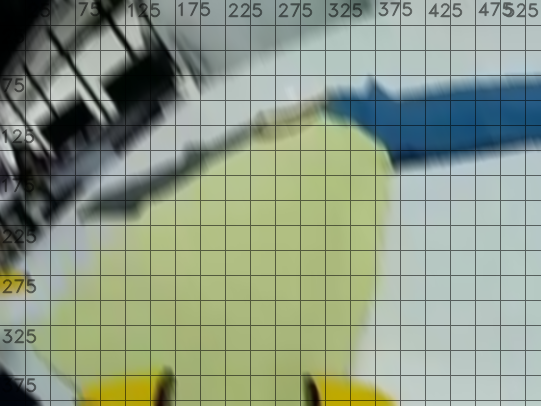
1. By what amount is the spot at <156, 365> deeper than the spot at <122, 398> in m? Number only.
0.123
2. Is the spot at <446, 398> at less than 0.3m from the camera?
Yes.
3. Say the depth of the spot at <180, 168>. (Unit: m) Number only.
0.437
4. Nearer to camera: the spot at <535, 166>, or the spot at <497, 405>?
spot at <497, 405>
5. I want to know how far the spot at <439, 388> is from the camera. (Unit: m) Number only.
0.109
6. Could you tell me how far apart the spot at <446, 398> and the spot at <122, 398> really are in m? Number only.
0.107
